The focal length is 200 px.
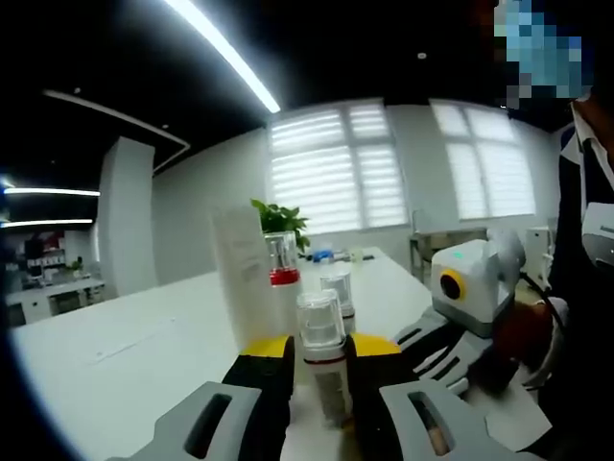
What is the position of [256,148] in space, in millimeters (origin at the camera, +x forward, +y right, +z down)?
(2518, -828, -1313)

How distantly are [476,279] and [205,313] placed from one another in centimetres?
54.0

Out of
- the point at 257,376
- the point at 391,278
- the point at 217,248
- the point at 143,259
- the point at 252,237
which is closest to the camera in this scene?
the point at 257,376

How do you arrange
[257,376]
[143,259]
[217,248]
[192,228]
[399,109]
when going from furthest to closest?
[192,228], [399,109], [143,259], [217,248], [257,376]

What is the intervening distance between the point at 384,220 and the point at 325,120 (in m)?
1.520

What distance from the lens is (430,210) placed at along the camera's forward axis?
7.146 feet

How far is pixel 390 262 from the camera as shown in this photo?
0.880 meters

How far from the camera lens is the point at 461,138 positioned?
2.005 m

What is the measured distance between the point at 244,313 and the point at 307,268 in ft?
2.960

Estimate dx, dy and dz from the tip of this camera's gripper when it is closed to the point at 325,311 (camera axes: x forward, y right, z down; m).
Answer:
(-0.009, 0.008, -0.010)

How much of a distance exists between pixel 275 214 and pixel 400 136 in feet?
7.064

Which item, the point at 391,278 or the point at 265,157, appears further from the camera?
the point at 265,157

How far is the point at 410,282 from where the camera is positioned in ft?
1.721

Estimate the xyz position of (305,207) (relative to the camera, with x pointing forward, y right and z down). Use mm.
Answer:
(2461, -133, -431)

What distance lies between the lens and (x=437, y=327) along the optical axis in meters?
0.153

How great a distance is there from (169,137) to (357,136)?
2.662m

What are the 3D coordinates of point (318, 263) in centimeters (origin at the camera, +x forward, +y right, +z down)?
(116.0, 0.9, 11.6)

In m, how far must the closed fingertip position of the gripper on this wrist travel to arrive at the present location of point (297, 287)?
0.071

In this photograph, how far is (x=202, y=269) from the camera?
2.727 m

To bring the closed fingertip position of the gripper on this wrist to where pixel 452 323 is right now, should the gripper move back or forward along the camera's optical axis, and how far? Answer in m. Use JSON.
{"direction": "forward", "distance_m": 0.023}

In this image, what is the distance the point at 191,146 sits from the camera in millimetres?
2614

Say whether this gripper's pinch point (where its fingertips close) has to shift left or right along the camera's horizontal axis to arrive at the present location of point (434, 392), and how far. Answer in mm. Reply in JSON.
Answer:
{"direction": "right", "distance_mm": 42}

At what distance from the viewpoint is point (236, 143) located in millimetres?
2567

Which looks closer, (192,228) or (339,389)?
(339,389)

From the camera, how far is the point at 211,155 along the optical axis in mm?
2645

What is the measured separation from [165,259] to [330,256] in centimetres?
323.4

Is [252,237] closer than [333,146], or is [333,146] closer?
[252,237]
